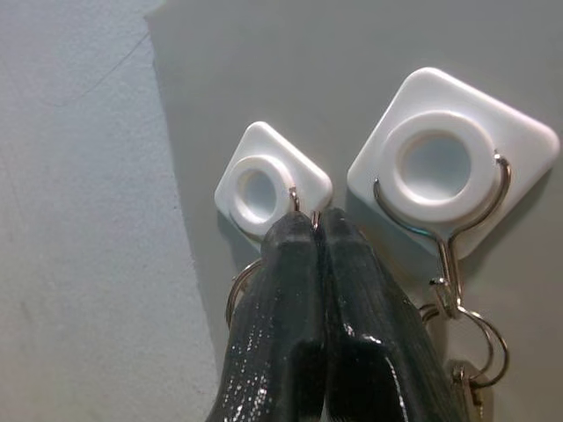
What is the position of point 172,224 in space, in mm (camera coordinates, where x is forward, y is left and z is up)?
(170, 52, -8)

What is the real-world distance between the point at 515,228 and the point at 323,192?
0.053m

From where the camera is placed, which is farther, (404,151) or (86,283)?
(86,283)

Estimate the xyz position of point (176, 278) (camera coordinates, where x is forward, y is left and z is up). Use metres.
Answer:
(0.175, 0.051, -0.035)

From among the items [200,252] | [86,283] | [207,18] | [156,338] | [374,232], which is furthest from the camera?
[86,283]

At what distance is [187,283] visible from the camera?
0.170 m

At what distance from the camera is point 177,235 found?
16.9 centimetres

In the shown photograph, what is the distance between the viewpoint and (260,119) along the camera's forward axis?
130mm

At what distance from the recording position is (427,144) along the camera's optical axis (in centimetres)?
9.3

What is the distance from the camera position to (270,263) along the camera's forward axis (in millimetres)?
74

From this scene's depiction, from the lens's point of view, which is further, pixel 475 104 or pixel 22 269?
pixel 22 269

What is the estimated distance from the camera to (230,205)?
133 millimetres

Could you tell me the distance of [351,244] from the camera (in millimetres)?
83

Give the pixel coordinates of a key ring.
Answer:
(237, 294)

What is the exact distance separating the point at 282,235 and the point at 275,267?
1.9 centimetres

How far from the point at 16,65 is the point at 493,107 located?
0.286 metres

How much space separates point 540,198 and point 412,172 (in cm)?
3.0

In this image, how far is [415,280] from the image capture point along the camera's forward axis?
105mm
